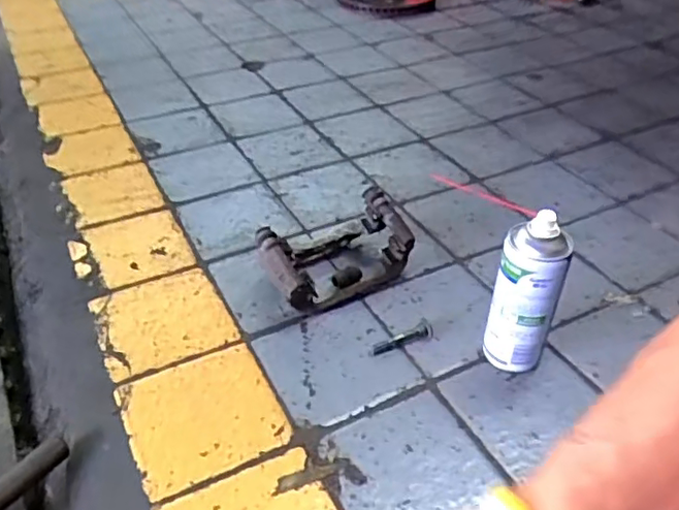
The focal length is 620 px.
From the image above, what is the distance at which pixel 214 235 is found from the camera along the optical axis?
34.21 inches

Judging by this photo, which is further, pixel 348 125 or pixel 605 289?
pixel 348 125

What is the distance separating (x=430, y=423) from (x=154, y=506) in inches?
10.83

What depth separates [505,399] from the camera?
0.651m

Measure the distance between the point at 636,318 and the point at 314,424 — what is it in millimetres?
415

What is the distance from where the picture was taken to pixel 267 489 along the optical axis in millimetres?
568

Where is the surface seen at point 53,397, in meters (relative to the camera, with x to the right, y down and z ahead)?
(-0.316, 0.158, 0.679)

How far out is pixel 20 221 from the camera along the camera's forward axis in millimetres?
936

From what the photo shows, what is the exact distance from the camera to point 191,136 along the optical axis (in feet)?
3.553

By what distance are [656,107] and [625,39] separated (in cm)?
35.9

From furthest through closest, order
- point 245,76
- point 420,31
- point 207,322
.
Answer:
1. point 420,31
2. point 245,76
3. point 207,322

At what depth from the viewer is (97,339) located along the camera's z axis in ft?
2.335

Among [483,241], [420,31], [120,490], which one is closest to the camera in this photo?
[120,490]

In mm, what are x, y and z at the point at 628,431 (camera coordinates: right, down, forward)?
(126, 77, 268)

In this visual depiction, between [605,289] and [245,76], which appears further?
[245,76]

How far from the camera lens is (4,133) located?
115.8cm

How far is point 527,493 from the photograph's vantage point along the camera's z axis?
0.249 meters

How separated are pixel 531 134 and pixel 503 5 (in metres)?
0.728

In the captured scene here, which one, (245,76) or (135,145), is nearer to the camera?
(135,145)

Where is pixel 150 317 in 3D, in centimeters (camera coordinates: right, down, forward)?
(-22.8, 7.5, 74.1)

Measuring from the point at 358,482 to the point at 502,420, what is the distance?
16.4 centimetres

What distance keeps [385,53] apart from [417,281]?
80.3cm

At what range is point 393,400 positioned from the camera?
0.652 metres
